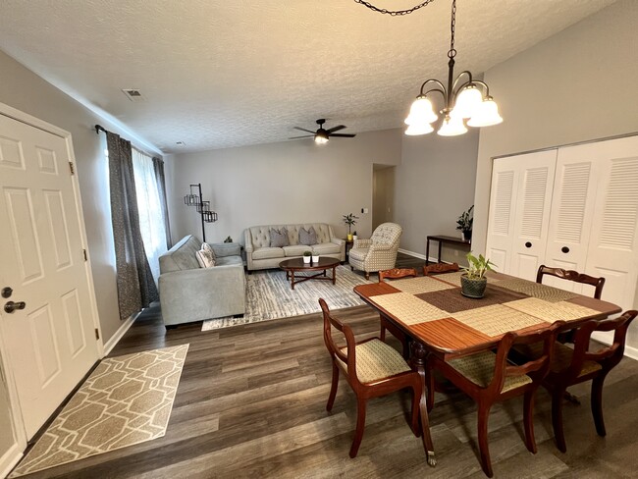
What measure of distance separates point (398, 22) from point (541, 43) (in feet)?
6.02

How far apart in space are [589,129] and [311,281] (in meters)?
3.87

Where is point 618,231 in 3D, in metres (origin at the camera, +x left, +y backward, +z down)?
(-2.63, -2.27, -0.07)

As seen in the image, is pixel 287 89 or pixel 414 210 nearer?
pixel 287 89

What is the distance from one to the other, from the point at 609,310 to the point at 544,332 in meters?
0.72

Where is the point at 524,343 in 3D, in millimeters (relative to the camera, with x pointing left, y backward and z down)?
(-958, -1207, 482)

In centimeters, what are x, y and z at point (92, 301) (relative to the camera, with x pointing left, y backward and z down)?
(210, -241, 58)

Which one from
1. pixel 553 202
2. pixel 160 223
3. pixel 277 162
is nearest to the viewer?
pixel 553 202

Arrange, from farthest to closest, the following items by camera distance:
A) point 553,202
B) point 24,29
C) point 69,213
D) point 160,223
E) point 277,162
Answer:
point 277,162, point 160,223, point 553,202, point 69,213, point 24,29

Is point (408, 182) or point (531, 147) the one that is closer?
point (531, 147)

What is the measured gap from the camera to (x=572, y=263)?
8.50 feet

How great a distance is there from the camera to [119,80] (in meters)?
2.26

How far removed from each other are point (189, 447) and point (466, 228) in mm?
4923

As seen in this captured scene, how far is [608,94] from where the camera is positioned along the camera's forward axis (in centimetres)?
225

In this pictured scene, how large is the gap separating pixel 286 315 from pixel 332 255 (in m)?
2.36

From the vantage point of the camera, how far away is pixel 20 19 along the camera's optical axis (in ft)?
4.77

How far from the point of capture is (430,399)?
1717 mm

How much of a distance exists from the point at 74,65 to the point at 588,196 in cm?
448

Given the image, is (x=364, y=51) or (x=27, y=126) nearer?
(x=27, y=126)

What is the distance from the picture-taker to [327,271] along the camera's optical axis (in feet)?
17.1

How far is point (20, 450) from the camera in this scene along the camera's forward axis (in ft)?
5.04

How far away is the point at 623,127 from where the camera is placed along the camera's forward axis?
7.16 ft

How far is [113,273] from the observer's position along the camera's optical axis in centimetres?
284
